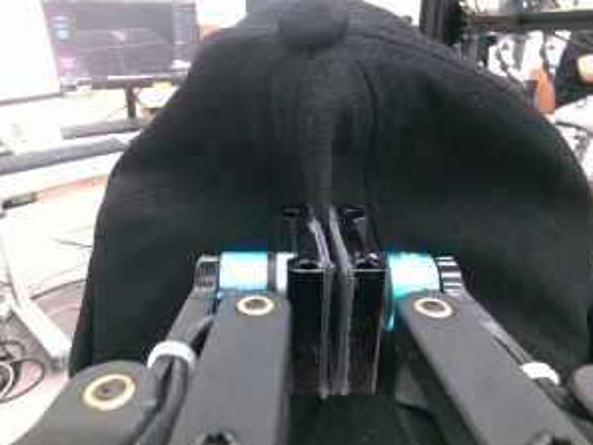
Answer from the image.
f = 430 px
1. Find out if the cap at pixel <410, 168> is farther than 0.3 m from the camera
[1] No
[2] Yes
1
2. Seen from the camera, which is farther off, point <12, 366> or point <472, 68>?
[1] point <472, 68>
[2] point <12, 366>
2
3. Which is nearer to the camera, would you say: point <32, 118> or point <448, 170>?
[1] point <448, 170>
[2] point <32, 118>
1
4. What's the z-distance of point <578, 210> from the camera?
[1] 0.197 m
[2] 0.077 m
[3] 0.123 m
3
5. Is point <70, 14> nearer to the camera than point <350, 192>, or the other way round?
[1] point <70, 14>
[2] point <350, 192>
2
